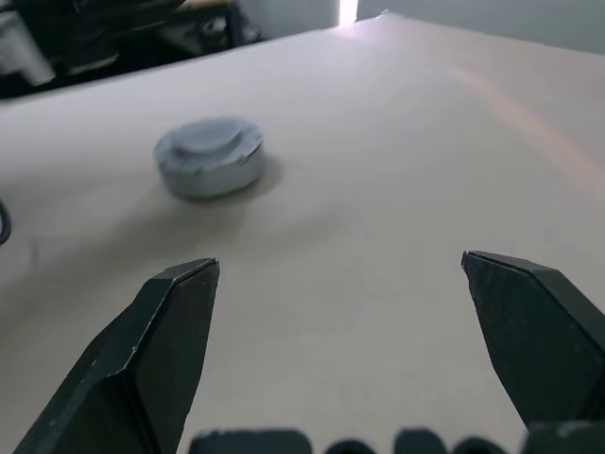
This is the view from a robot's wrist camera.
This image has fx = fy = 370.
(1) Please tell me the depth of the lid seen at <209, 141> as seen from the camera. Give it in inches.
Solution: 13.4 in
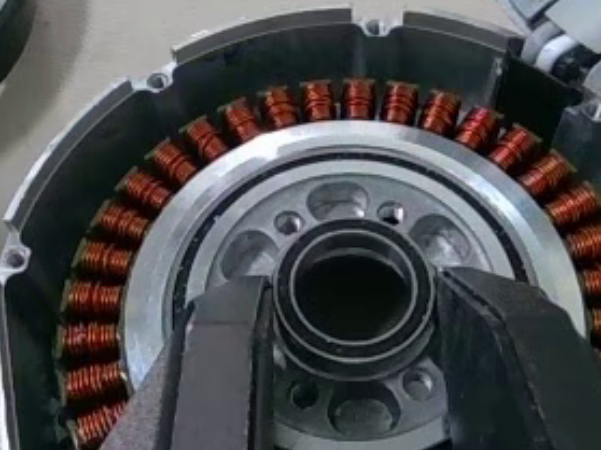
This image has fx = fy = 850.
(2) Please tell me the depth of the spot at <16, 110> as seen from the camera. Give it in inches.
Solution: 6.6 in
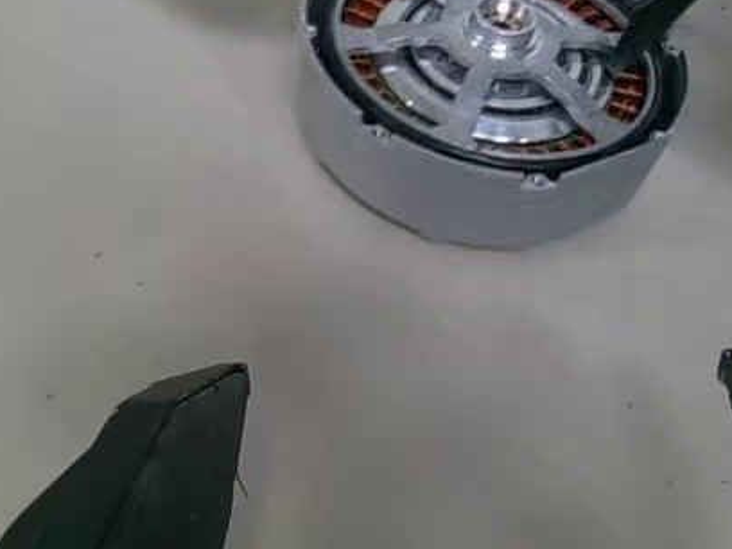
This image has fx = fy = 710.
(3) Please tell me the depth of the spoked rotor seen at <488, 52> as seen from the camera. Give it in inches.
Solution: 6.6 in
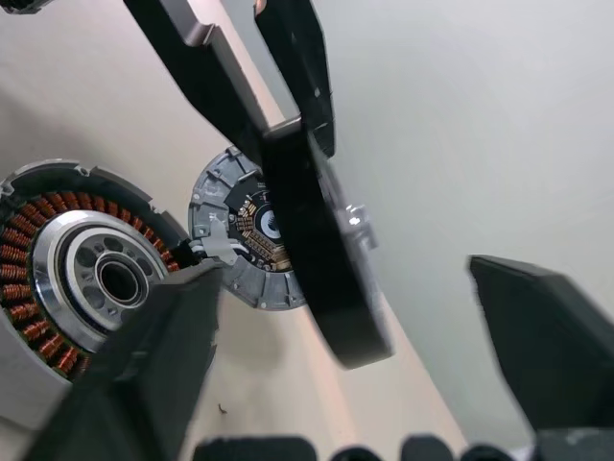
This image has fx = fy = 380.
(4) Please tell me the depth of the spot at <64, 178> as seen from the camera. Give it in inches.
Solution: 5.8 in
